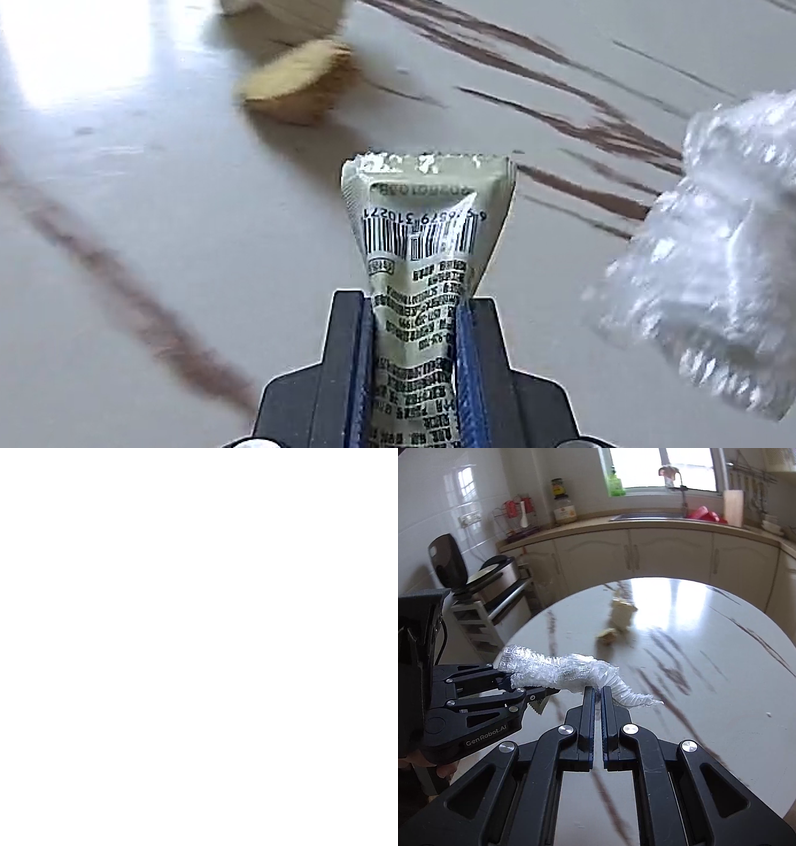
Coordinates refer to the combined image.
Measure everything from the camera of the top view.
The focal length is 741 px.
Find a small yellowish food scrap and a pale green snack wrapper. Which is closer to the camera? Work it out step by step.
Small yellowish food scrap: at (296, 84), depth ~ 29.0 cm
Pale green snack wrapper: at (424, 243), depth ~ 12.2 cm
Comparison: 12.2 < 29.0
Closer to the camera: pale green snack wrapper
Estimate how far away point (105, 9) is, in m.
0.336
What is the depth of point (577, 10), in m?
0.392
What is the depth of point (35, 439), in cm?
18.4
